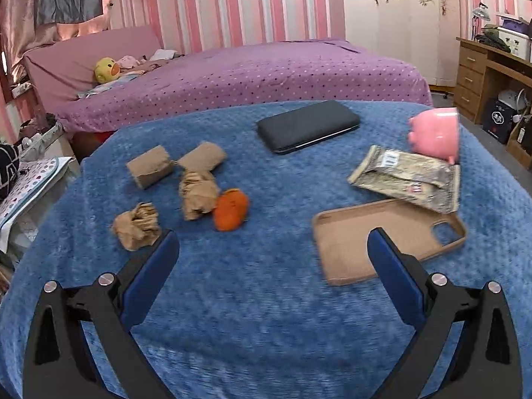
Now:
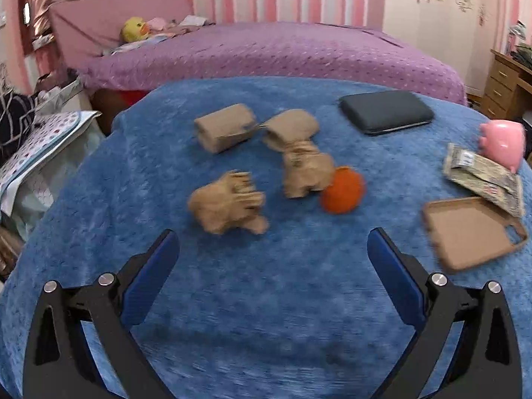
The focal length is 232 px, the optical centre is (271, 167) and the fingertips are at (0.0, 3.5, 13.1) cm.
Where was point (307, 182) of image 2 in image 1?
[193, 207]
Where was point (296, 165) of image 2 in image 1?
[184, 194]
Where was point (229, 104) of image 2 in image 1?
[154, 146]
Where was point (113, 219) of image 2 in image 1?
[73, 245]
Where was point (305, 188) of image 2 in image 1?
[195, 212]
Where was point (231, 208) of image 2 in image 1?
[133, 231]
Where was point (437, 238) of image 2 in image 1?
[320, 249]
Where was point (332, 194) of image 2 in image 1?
[217, 214]
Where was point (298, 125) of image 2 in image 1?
[207, 156]
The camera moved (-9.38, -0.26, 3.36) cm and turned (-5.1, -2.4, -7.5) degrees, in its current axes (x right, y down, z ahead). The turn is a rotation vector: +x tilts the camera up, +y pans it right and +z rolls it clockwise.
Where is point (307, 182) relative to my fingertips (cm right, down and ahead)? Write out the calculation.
In image 1: (193, 207)
Lens distortion: small
Without the rotation = (193, 207) rotated by (5.1, 2.4, 7.5) degrees = (201, 176)
Shift in x = 201 - 307 = -106 px
Pixels from centre = 201 - 271 = -70 px
Depth = (focal length * move right - pixels from centre * move ahead) / shift = (232 * (-9.38) - (-70) * 3.36) / (-106) = (-2176.16 - (-235.2)) / (-106) = -1940.96 / (-106) = 18.3 cm
Right of the camera = (x - centre x) * depth / focal length = (307 - 271) * 18.3 / 232 = 2.8 cm
Down from the camera = (y - centre y) * depth / focal length = (182 - 167) * 18.3 / 232 = 1.2 cm
From the fingertips = (right, down, depth) - fingertips = (2.8, 1.2, 18.3) - (0.0, 3.5, 13.1) = (2.8, -2.3, 5.2) cm
Is that point where the fingertips would close? no
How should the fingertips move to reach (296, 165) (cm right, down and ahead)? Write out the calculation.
In image 1: (184, 194)
Lens distortion: small
Without the rotation = (184, 194) rotated by (5.1, 2.4, 7.5) degrees = (194, 162)
Shift in x = 194 - 296 = -102 px
Pixels from centre = 194 - 271 = -77 px
Depth = (focal length * move right - pixels from centre * move ahead) / shift = (232 * (-9.38) - (-77) * 3.36) / (-102) = (-2176.16 - (-258.72)) / (-102) = -1917.44 / (-102) = 18.8 cm
Right of the camera = (x - centre x) * depth / focal length = (296 - 271) * 18.8 / 232 = 2.0 cm
Down from the camera = (y - centre y) * depth / focal length = (165 - 167) * 18.8 / 232 = -0.2 cm
From the fingertips = (right, down, depth) - fingertips = (2.0, -0.2, 18.8) - (0.0, 3.5, 13.1) = (2.0, -3.7, 5.7) cm
Is that point where the fingertips would close? no
